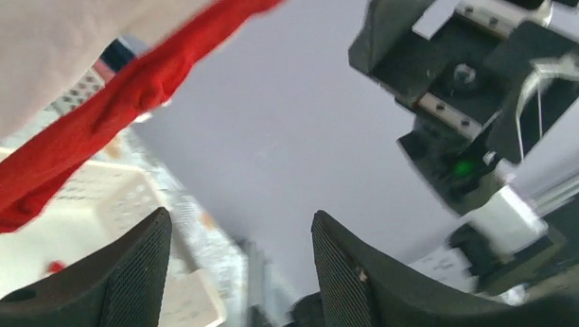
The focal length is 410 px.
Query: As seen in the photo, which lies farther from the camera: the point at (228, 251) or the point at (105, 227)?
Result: point at (228, 251)
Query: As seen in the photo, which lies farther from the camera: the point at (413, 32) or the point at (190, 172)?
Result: point at (190, 172)
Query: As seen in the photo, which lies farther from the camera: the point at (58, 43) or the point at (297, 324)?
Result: point at (297, 324)
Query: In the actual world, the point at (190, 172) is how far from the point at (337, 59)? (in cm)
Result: 38.2
